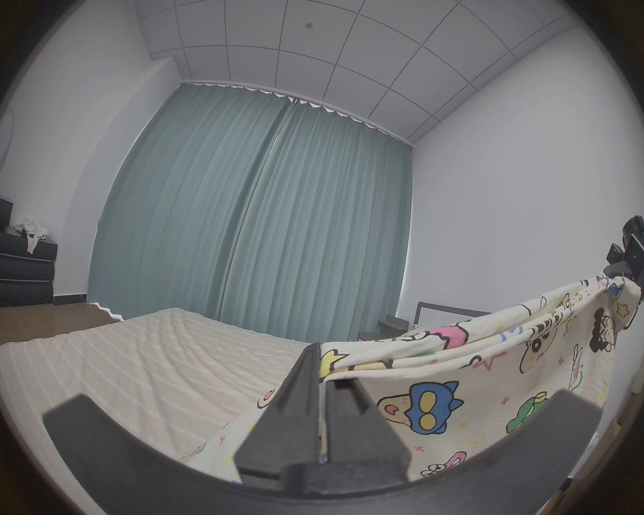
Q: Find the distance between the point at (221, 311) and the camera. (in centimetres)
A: I'd say 129.0 centimetres.
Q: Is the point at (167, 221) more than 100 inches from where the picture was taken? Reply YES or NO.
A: NO
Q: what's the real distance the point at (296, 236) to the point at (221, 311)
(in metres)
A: Approximately 0.909 metres.
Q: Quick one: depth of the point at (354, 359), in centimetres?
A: That's 8.1 centimetres.
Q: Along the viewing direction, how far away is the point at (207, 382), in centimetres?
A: The depth is 46.8 centimetres.
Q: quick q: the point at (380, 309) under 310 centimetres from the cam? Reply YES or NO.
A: YES
